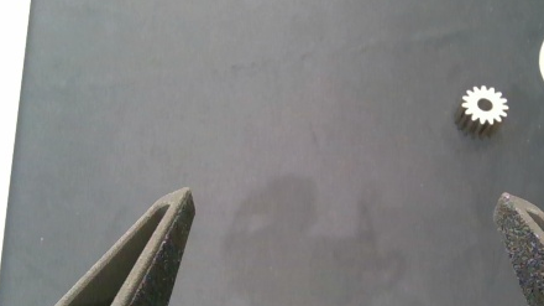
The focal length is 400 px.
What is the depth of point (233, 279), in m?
0.342
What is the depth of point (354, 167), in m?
0.378
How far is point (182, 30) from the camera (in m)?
0.440
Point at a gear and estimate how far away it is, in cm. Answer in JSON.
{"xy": [482, 109], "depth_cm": 38.3}
